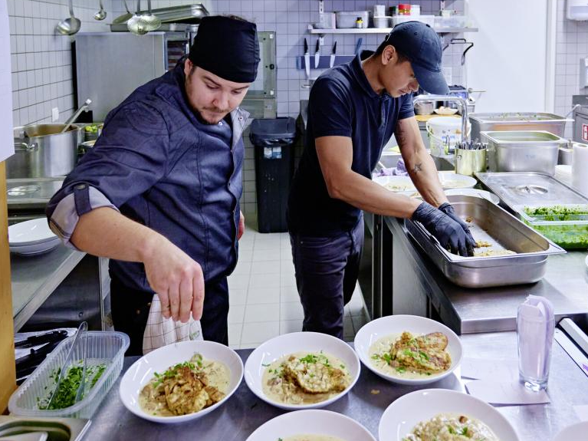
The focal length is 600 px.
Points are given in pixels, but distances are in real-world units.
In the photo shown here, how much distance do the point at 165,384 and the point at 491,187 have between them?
1920 millimetres

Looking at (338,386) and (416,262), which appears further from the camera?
(416,262)

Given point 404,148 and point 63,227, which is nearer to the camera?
point 63,227

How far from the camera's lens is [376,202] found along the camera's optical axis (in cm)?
220

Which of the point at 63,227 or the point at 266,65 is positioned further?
the point at 266,65

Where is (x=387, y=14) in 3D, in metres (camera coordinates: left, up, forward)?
(-0.89, 1.96, 5.62)

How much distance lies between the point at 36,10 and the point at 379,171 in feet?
7.98

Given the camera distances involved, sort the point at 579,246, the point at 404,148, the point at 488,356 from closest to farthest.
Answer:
the point at 488,356 < the point at 579,246 < the point at 404,148

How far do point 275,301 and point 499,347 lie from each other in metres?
2.65

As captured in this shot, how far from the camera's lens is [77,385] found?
1342mm

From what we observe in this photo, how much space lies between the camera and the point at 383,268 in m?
3.15

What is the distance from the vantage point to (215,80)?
1595 mm

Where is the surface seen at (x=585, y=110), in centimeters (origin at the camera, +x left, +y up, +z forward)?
(-300, 114, 602)

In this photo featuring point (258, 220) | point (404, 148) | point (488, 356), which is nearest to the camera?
point (488, 356)

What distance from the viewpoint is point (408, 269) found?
2.48m

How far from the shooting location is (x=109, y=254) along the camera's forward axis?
4.27ft

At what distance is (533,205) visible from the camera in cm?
237

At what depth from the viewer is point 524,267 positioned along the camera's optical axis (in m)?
1.75

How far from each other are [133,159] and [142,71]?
3.47 meters

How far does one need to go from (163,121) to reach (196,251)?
45 centimetres

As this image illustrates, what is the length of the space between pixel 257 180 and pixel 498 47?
114 inches

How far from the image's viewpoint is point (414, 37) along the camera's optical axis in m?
2.09

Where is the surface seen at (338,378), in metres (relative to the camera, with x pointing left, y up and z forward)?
(-0.10, -0.35, 1.32)
